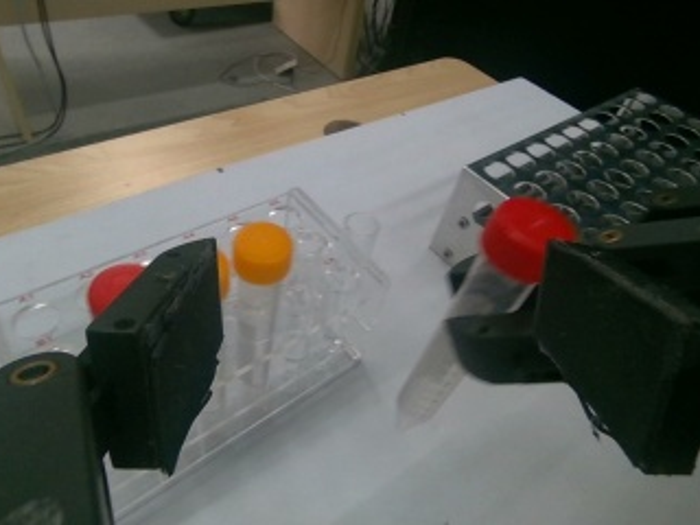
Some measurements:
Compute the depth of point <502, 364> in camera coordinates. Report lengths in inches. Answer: It's roughly 5.4 in from the lens.
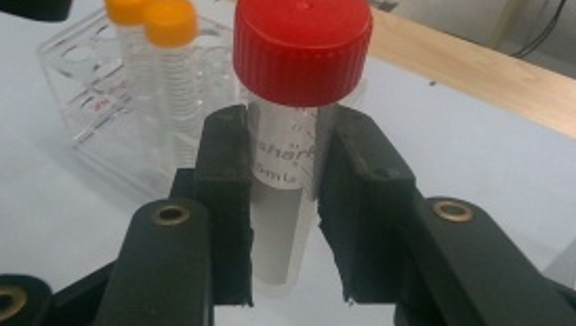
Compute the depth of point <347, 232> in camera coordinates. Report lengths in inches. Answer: It's roughly 3.2 in from the lens.
